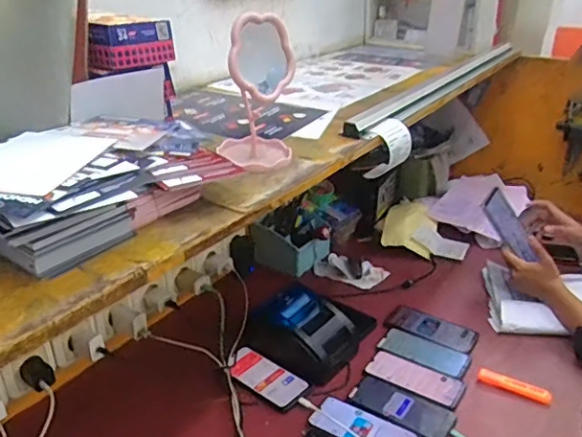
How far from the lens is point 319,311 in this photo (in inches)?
39.32

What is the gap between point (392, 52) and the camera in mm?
1592

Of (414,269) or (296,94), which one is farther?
(414,269)

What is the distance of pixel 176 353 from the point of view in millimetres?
896

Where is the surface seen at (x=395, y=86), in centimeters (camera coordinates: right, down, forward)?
(21.8, -27.3, 114.3)

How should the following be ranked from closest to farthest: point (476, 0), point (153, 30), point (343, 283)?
point (153, 30), point (343, 283), point (476, 0)

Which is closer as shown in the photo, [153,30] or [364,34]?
[153,30]

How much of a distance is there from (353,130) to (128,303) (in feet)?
1.612

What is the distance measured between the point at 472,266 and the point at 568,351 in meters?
0.324

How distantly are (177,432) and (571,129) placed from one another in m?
1.340

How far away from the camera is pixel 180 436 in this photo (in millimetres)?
784

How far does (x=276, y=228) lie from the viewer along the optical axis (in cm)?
130.2

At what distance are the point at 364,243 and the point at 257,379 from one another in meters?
0.577

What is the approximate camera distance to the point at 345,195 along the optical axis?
143.9cm

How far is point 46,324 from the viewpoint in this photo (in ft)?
1.322

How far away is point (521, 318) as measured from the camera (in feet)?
3.625

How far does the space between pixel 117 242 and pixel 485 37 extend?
1.316 meters

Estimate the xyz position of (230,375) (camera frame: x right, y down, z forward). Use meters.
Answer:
(-0.107, 0.274, 0.933)

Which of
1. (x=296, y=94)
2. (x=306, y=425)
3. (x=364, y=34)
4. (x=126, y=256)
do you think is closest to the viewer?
(x=126, y=256)

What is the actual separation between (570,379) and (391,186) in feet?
2.354

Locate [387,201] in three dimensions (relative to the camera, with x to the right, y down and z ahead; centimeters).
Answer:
(26.8, -4.6, 152.0)

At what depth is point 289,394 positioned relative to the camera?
0.907 metres

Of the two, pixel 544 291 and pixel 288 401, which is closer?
pixel 288 401
